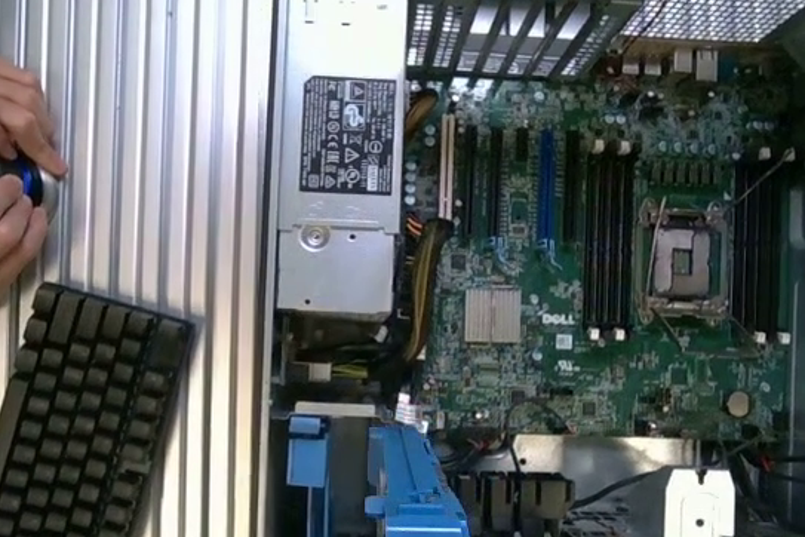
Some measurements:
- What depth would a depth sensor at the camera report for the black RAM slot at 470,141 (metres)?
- 0.467 metres
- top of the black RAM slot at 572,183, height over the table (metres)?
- 0.016 metres
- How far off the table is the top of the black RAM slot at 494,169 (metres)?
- 0.023 metres
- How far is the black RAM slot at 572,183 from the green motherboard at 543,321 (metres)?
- 0.114 metres
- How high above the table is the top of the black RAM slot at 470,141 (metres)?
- 0.020 metres
